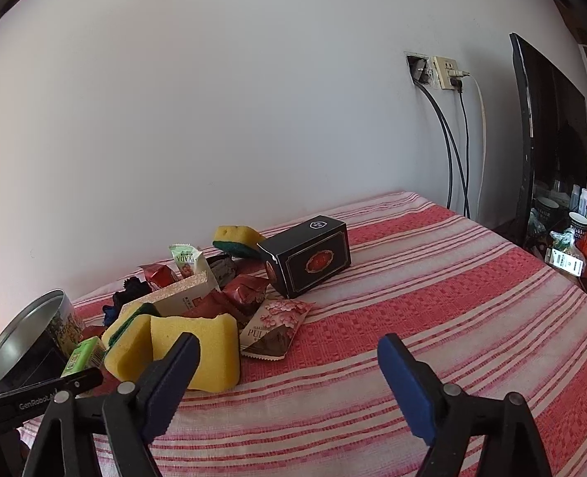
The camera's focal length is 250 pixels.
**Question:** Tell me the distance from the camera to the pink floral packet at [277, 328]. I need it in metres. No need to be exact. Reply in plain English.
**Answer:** Somewhere near 0.20 meters.

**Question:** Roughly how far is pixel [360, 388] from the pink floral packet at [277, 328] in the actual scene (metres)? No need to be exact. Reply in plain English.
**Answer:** approx 0.09 meters

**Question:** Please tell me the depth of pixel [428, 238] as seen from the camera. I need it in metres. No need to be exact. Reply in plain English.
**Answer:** Maybe 0.31 meters.

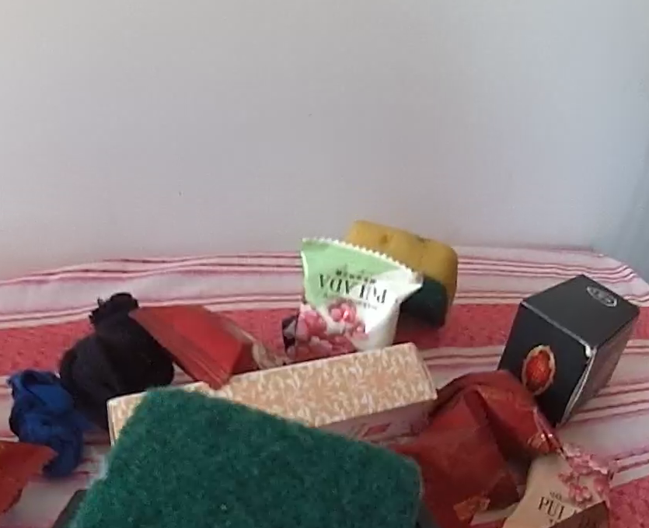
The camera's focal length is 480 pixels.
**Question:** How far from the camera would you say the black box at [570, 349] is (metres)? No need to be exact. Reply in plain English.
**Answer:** I'd say 0.20 meters.

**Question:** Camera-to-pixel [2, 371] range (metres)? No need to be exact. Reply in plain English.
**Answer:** Roughly 0.21 meters from the viewpoint.

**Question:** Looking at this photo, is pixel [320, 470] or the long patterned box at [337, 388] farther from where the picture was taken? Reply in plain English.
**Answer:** The more distant is the long patterned box at [337, 388].

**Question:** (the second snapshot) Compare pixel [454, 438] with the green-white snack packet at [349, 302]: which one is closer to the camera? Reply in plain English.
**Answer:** That would be pixel [454, 438].

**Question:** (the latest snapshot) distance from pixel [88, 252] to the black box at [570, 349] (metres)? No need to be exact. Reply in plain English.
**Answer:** Looks like 0.32 meters.

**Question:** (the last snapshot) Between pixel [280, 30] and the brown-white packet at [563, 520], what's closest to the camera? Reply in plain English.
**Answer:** Closer: the brown-white packet at [563, 520]

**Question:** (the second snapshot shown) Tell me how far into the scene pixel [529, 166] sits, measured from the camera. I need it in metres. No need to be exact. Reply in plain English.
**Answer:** Somewhere near 0.44 meters.

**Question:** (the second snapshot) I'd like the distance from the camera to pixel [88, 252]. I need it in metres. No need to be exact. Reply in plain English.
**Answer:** Approximately 0.32 meters.

